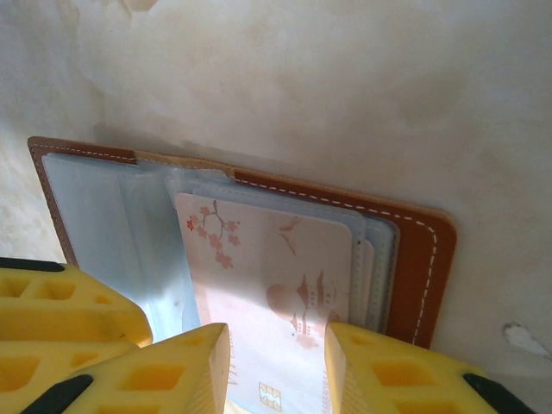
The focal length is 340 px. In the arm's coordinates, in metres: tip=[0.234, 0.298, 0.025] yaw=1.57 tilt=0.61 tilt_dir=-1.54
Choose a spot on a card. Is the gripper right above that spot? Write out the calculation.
Card: pixel (271, 271)
Spot straight below the gripper: (290, 324)
Gap right in the image ~ -0.006 m
Gap up in the image ~ 0.017 m
Image right, in the arm's axes = (cos(yaw), sin(yaw)) = (cos(1.57), sin(1.57)) = (0.001, 1.000)
Image up, in the arm's axes = (-sin(yaw), cos(yaw)) = (-1.000, 0.001)
Move = gap right * image right + gap up * image up = -0.006 * (0.001, 1.000) + 0.017 * (-1.000, 0.001) = (-0.017, -0.006) m
New position = tip + move = (0.234, 0.298) + (-0.017, -0.006) = (0.217, 0.292) m
Distance to move = sqrt((-0.017)**2 + (-0.006)**2) = 0.018 m
Lined up (within 0.02 m)? 0.018 < 0.02, so yes
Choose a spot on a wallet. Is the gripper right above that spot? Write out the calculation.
Wallet: pixel (203, 241)
Spot straight below the gripper: (290, 324)
Gap right in the image ~ -0.030 m
Gap up in the image ~ 0.020 m
Image right, in the arm's axes = (cos(yaw), sin(yaw)) = (cos(1.57), sin(1.57)) = (0.001, 1.000)
Image up, in the arm's axes = (-sin(yaw), cos(yaw)) = (-1.000, 0.001)
Move = gap right * image right + gap up * image up = -0.030 * (0.001, 1.000) + 0.020 * (-1.000, 0.001) = (-0.020, -0.030) m
New position = tip + move = (0.234, 0.298) + (-0.020, -0.030) = (0.214, 0.268) m
Distance to move = sqrt((-0.020)**2 + (-0.030)**2) = 0.036 m
Lined up (within 0.02 m)? 0.036 >= 0.02, so no
